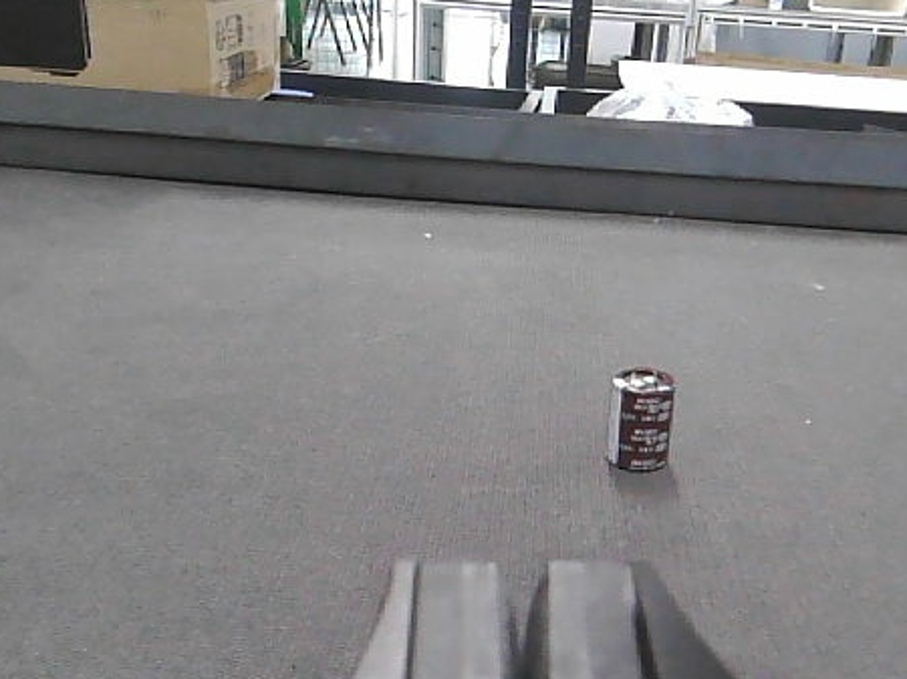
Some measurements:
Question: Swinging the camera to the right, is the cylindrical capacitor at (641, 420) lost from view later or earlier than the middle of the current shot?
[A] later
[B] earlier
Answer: A

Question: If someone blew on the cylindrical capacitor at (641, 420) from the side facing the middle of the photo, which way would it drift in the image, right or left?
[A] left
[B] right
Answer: B

